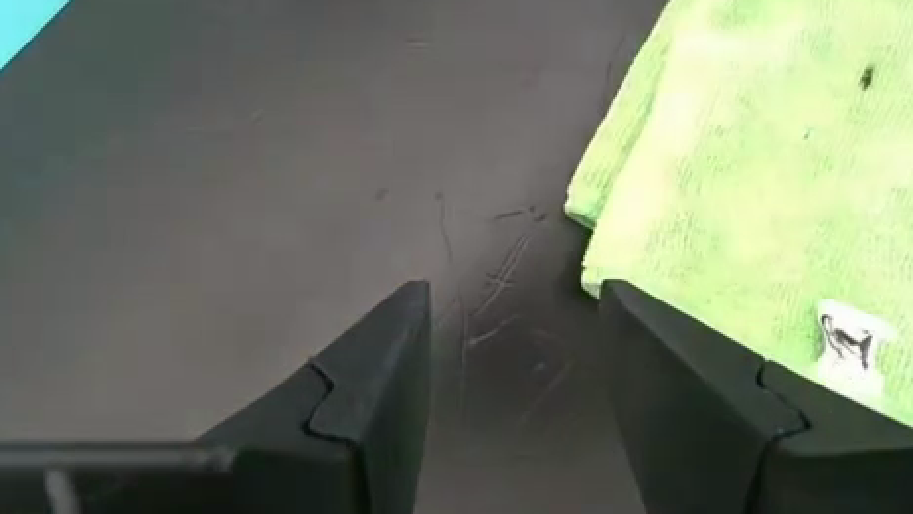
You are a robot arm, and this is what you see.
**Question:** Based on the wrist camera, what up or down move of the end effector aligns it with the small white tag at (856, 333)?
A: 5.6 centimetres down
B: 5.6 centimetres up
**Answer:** A

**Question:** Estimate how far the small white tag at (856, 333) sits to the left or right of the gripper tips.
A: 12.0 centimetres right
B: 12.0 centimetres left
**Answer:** A

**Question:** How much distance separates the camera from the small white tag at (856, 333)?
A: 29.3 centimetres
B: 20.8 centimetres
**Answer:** B

